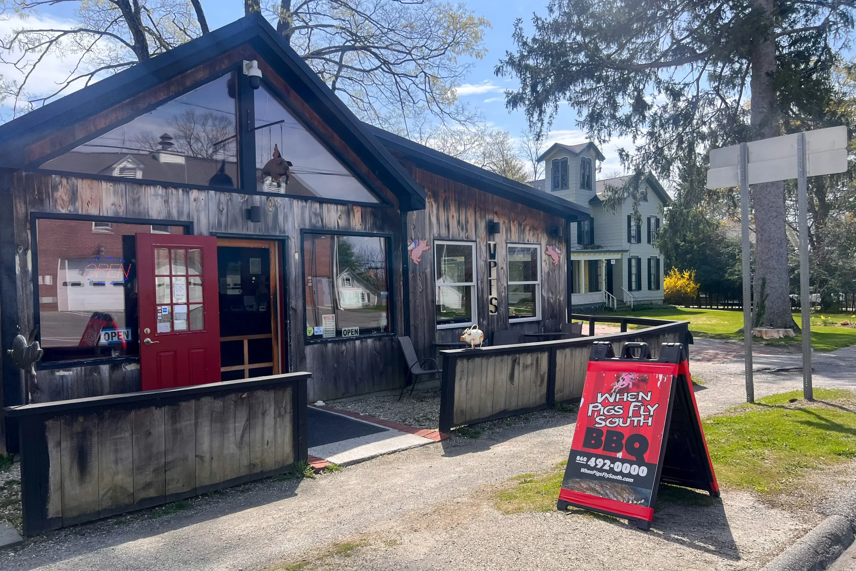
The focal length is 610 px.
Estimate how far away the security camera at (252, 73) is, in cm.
773.8
